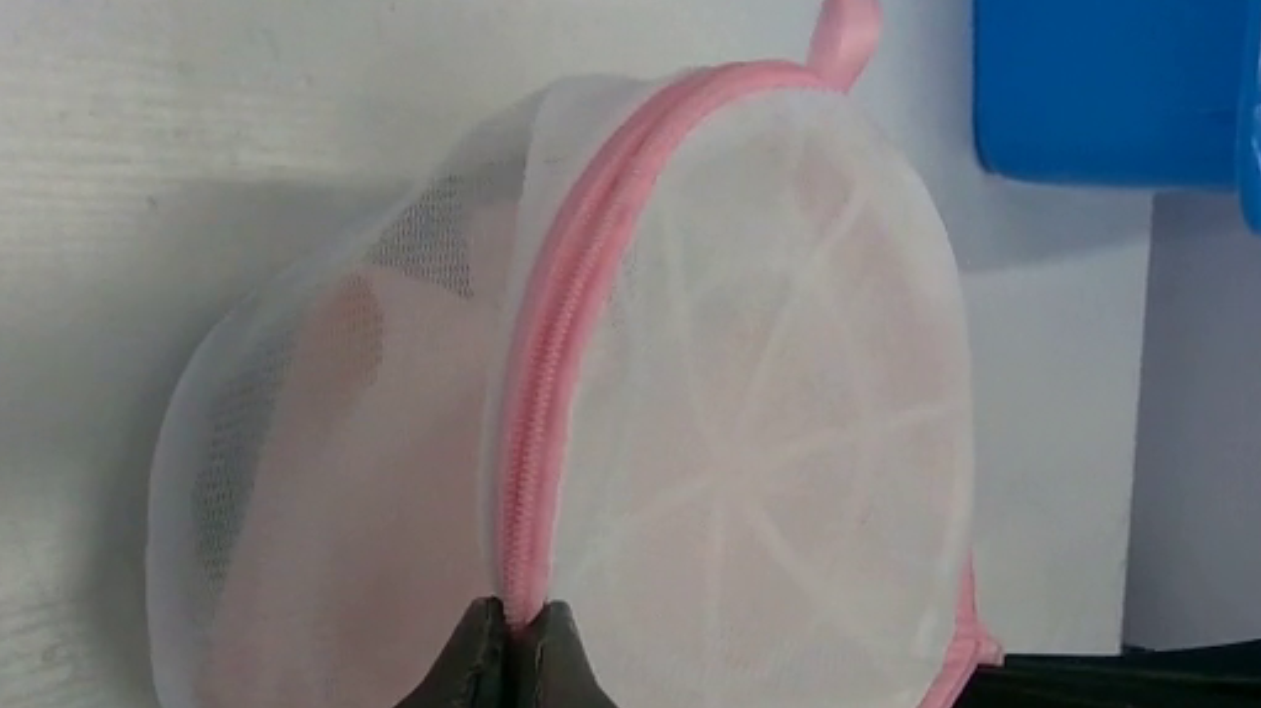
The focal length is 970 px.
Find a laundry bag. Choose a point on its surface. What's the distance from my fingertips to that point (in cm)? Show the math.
Where the fingertips would meet: at (535, 608), depth ≈ 14.8 cm
Laundry bag: at (635, 373), depth ≈ 17.0 cm
Forward = object depth - fingertip depth = 17.0 - 14.8 = 2.2 cm
Right of the fingertips ≈ 1.6 cm
Down from the fingertips ≈ -3.8 cm
Distance = √(forward² + right² + down²) = √(2.2² + 1.6² + (-3.8)²) = 4.7 cm
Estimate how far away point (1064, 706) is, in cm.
24.5
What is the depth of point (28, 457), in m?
0.20
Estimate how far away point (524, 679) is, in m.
0.11
